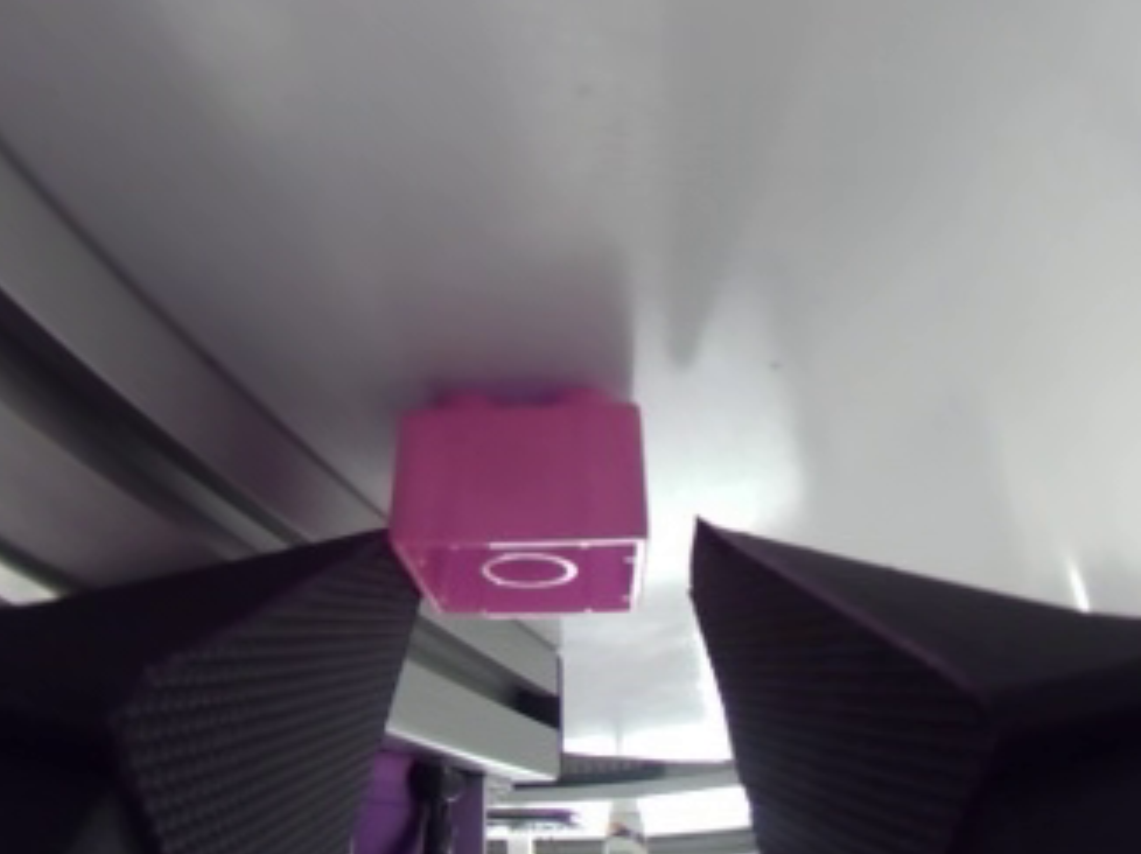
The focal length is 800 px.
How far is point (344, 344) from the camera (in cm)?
9.9
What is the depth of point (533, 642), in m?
0.201
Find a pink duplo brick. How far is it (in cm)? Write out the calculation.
Position in the image: (523, 502)
Endpoints: (393, 504), (645, 504)
Span in the image = 645 - 393 = 252 px
Actual span ~ 3.5 cm
Distance from the camera = focal length * actual span / span in the image = 800 * 3.5 / 252 = 11.1 cm
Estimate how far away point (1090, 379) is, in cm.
11.0
